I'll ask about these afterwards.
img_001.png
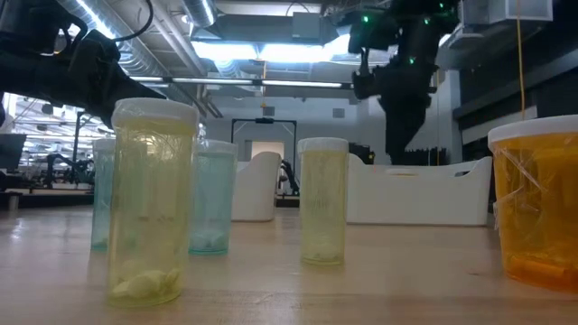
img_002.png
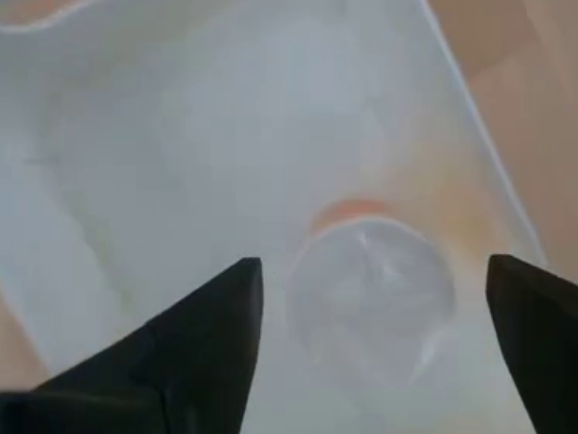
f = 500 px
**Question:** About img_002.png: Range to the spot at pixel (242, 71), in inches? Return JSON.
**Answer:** {"value_in": 7.6}

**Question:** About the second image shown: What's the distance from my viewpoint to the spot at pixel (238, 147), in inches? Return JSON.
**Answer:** {"value_in": 7.7}

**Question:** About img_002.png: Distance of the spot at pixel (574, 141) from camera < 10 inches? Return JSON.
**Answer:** {"value": true}

